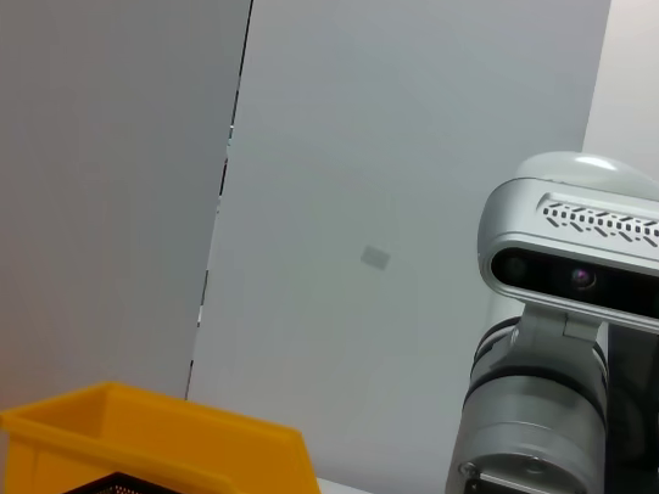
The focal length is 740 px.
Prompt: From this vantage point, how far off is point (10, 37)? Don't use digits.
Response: fifty-three centimetres

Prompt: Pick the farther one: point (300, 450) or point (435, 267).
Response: point (435, 267)

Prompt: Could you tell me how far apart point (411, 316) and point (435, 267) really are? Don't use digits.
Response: six centimetres

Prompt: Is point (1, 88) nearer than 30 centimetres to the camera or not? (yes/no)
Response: no

